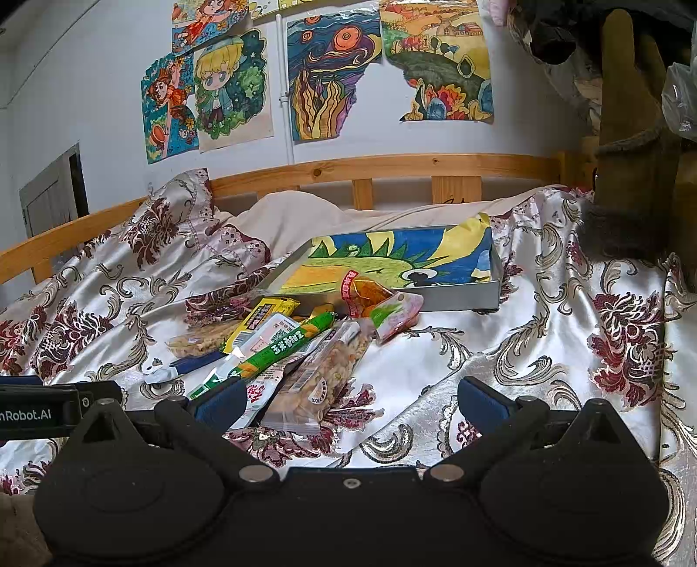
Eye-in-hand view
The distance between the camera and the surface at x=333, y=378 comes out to 28.4 centimetres.
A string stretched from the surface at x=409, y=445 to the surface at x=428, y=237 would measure 43.9 centimetres.
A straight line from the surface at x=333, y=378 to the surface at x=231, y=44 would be 97.3 centimetres long.
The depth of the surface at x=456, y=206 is 65.2 centimetres.
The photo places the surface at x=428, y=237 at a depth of 58.5 centimetres.
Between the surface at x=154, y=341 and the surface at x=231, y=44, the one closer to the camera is the surface at x=154, y=341.
